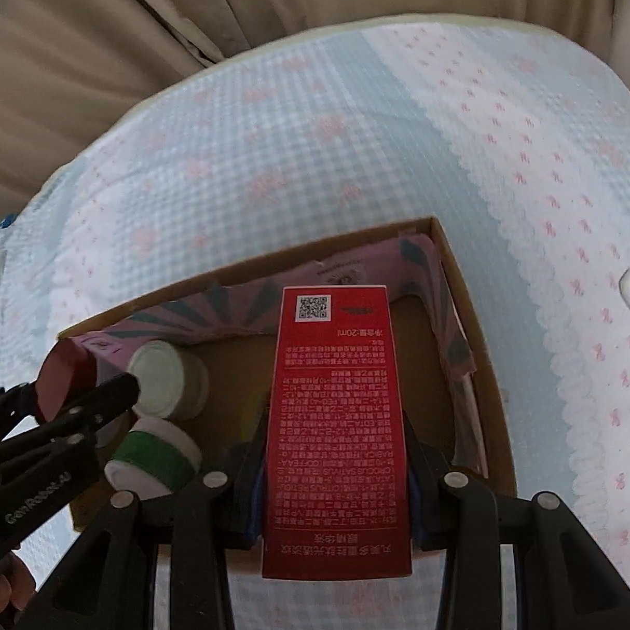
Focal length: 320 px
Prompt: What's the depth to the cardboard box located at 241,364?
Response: 25 cm

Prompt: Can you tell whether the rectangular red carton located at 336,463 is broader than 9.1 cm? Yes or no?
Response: no

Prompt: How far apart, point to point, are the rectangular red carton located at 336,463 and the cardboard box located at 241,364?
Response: 18 cm

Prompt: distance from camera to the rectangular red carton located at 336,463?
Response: 9 cm

